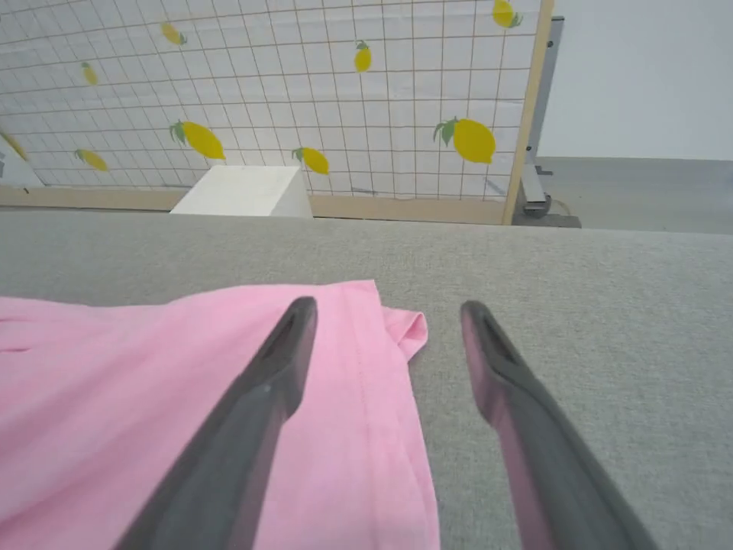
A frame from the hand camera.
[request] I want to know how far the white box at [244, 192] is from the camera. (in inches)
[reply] 31.6 inches.
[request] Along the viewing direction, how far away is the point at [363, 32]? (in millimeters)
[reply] 633 millimeters.
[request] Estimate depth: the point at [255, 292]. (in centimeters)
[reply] 18.5 centimeters.
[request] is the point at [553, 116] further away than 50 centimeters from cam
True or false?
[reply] True.
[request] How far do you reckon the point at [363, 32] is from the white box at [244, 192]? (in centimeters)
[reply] 38.5 centimeters.
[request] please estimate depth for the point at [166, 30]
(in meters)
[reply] 0.695 meters.
